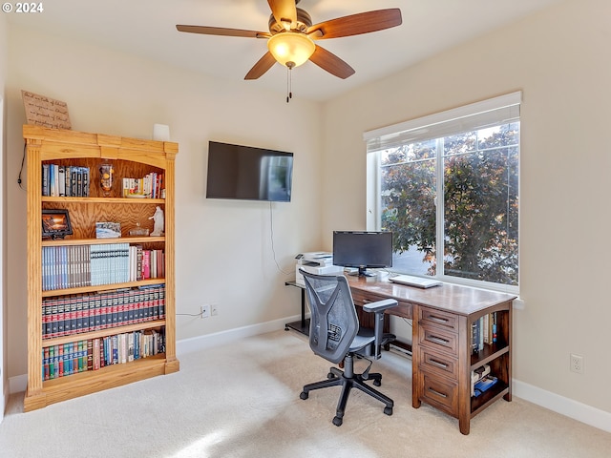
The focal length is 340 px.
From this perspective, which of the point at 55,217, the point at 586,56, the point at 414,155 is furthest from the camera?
the point at 414,155

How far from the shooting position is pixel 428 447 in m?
1.89

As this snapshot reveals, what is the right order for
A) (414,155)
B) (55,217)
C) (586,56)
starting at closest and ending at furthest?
1. (586,56)
2. (55,217)
3. (414,155)

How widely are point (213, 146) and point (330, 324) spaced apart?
6.54ft

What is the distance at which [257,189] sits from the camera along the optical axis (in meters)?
3.46

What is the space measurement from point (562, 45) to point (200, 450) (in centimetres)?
329

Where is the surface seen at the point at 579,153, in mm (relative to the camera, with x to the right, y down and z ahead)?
(1717, -475, 2119)

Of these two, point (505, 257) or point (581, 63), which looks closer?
point (581, 63)

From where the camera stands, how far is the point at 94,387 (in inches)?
97.1

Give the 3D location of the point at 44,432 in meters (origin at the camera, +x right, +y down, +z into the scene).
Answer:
(-1.54, 1.20, 2.00)

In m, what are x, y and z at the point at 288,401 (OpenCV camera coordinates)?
(-0.12, 1.20, 2.36)

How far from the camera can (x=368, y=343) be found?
2.23m

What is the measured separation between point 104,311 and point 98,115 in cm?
157

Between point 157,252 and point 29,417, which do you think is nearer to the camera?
point 29,417

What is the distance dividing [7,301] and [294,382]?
2158 mm

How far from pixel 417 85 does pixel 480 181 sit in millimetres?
1031

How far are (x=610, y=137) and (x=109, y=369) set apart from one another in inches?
147

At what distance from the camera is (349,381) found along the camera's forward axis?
2318 mm

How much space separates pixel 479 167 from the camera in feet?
8.98

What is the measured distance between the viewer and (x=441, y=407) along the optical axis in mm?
2135

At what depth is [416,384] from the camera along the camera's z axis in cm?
227

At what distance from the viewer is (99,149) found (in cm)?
249
